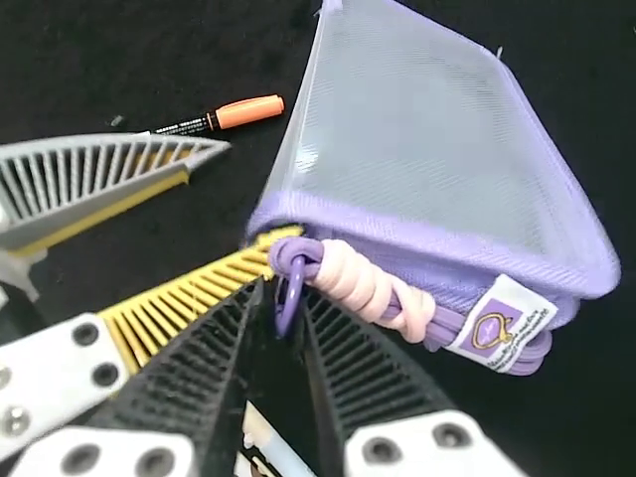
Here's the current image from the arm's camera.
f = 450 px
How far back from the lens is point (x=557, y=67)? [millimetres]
about 300 millimetres
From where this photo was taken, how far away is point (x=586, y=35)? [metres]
about 0.307 metres
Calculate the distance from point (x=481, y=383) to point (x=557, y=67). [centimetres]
about 21.1 centimetres
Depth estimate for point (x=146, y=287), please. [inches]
about 10.1 inches
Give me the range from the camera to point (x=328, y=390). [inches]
about 3.6 inches
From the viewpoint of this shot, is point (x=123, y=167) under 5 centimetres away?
no
